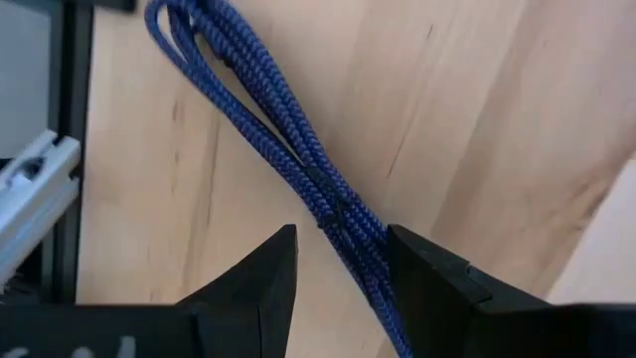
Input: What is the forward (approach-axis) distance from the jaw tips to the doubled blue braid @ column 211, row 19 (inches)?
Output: 0.8 in
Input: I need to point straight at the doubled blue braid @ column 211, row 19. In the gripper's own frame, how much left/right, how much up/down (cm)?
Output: left 4.5 cm, up 6.9 cm
